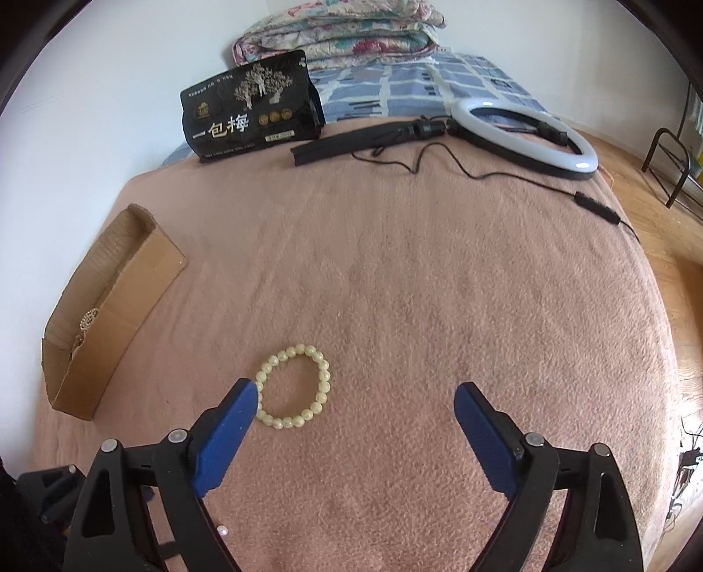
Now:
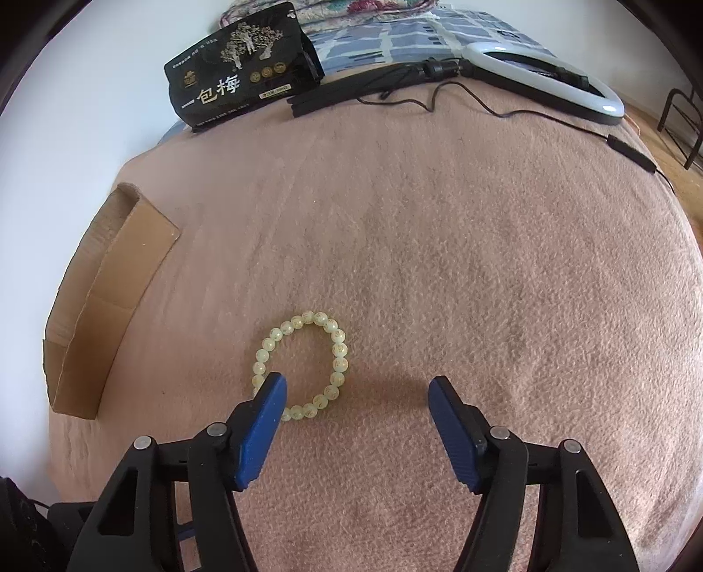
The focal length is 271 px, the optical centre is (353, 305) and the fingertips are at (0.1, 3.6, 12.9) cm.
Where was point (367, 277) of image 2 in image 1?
[348, 320]
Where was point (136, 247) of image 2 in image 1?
[148, 271]
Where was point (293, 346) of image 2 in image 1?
[287, 370]
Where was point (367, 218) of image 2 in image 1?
[352, 271]
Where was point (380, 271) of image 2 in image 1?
[359, 316]
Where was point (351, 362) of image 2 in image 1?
[332, 385]
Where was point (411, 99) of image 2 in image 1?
[399, 160]
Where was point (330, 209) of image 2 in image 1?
[322, 260]
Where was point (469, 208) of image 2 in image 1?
[435, 267]
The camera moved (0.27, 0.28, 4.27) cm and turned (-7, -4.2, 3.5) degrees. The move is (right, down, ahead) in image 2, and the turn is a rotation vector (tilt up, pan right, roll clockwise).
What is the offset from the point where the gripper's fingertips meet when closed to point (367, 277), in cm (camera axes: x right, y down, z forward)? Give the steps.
Match in image 1: (348, 320)
Lens distortion: small
Corrected for the turn = (348, 320) rotated by (7, 4.2, -3.5) degrees = (368, 287)
Shift in y = 287 - 277 = 10 px
Pixels from centre = 287 - 305 = -18 px
Depth = (focal length * move down - pixels from centre * move ahead) / shift = (271 * 0.28 - (-18) * 4.27) / 10 = (75.88 - (-76.86)) / 10 = 152.74 / 10 = 15.3 cm
Right of the camera = (x - centre x) * depth / focal length = (367 - 353) * 15.3 / 271 = 0.8 cm
Down from the camera = (y - centre y) * depth / focal length = (277 - 305) * 15.3 / 271 = -1.6 cm
From the fingertips = (right, down, depth) - fingertips = (0.8, -1.6, 15.3) - (0.1, 3.6, 12.9) = (0.7, -5.2, 2.4) cm
Would the fingertips close on that exact spot? no
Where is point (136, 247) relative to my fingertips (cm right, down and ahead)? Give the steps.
Match in image 1: (148, 271)
Lens distortion: too large to triangulate
Estimated depth: about 18.8 cm
Right of the camera: about -20.2 cm
Down from the camera: about -5.4 cm
From the fingertips = (right, down, depth) - fingertips = (-20.2, -5.4, 18.8) - (0.1, 3.6, 12.9) = (-20.3, -9.0, 5.9) cm
Would the fingertips close on that exact spot? no
